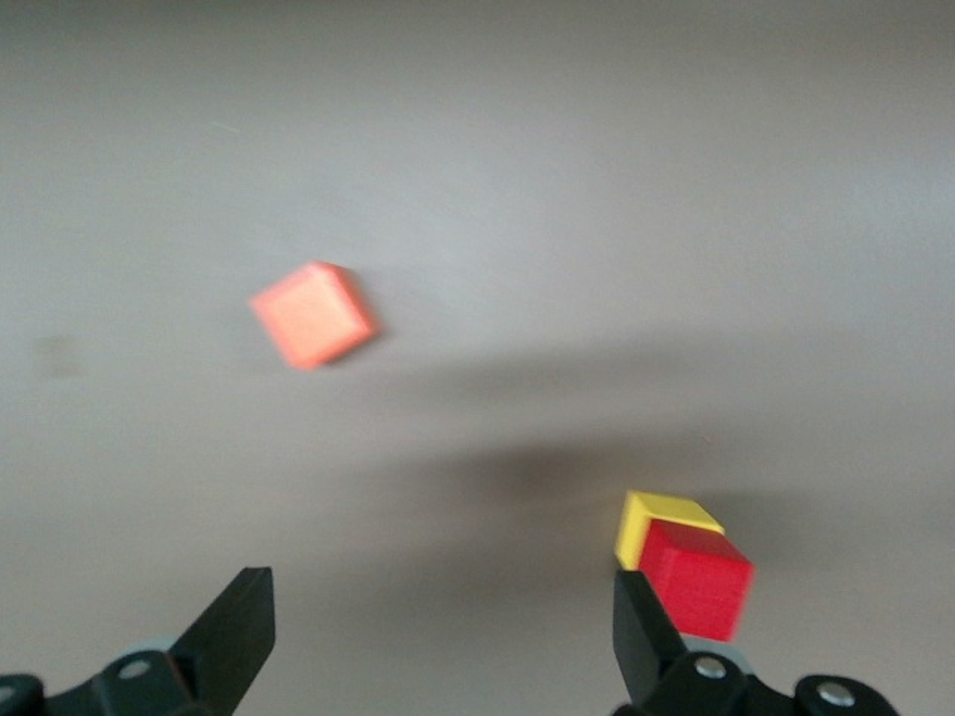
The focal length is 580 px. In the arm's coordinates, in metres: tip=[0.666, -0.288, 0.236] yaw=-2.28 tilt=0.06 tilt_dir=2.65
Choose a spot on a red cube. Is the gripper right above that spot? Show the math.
Red cube: at (702, 578)
Going straight down, the gripper lands at: (463, 405)
Error right in the picture: about 0.133 m
Error up in the picture: about -0.082 m
Picture right, in the arm's axes = (cos(yaw), sin(yaw)) = (cos(-2.28), sin(-2.28)) = (-0.651, -0.759)
Picture up, in the arm's axes = (-sin(yaw), cos(yaw)) = (0.759, -0.651)
Move = error right * picture right + error up * picture up = 0.133 * (-0.651, -0.759) + (-0.082) * (0.759, -0.651) = (-0.149, -0.048) m
Target = tip + move = (0.666, -0.288) + (-0.149, -0.048) = (0.517, -0.336) m
Distance to move = sqrt((-0.149)^2 + (-0.048)^2) = 0.157 m
Lined up (within 0.02 m)? 0.157 >= 0.02, so no
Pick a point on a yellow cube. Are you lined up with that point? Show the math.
Yellow cube: at (645, 506)
Going straight down, the gripper lands at: (463, 405)
Error right in the picture: about 0.119 m
Error up in the picture: about -0.065 m
Picture right, in the arm's axes = (cos(yaw), sin(yaw)) = (cos(-2.28), sin(-2.28)) = (-0.651, -0.759)
Picture up, in the arm's axes = (-sin(yaw), cos(yaw)) = (0.759, -0.651)
Move = error right * picture right + error up * picture up = 0.119 * (-0.651, -0.759) + (-0.065) * (0.759, -0.651) = (-0.127, -0.048) m
Target = tip + move = (0.666, -0.288) + (-0.127, -0.048) = (0.539, -0.336) m
Distance to move = sqrt((-0.127)^2 + (-0.048)^2) = 0.136 m
Lined up (within 0.02 m)? 0.136 >= 0.02, so no
